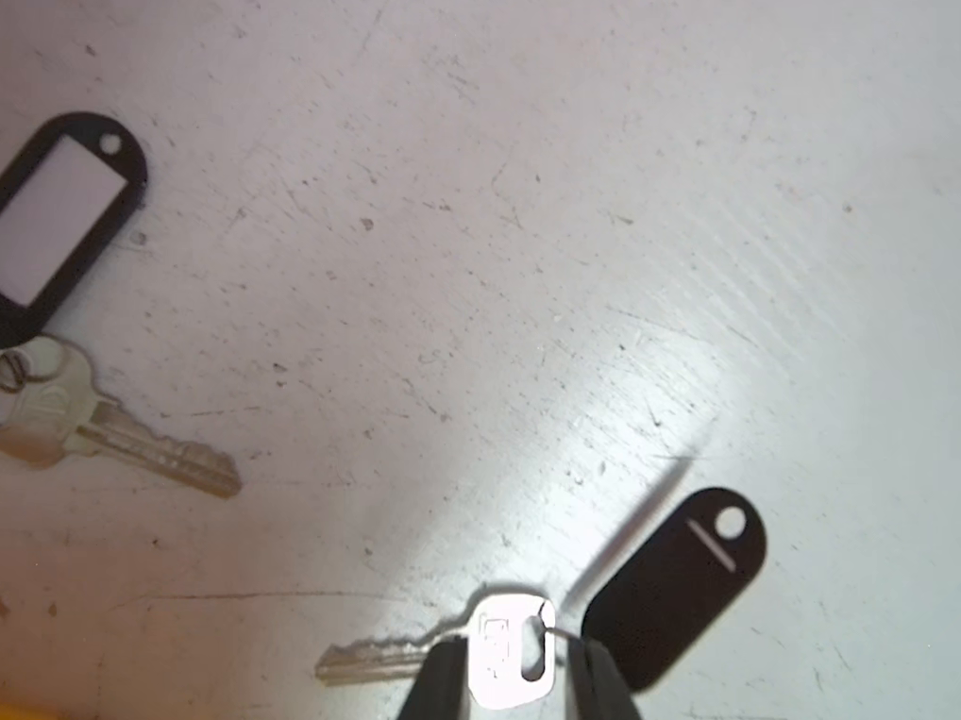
The lateral move that lines the hand up with the black tag at pixel [677, 585] is 4.0 cm right.
The separation between the fingertips and the silver key at pixel [511, 649] measures 5.4 cm.
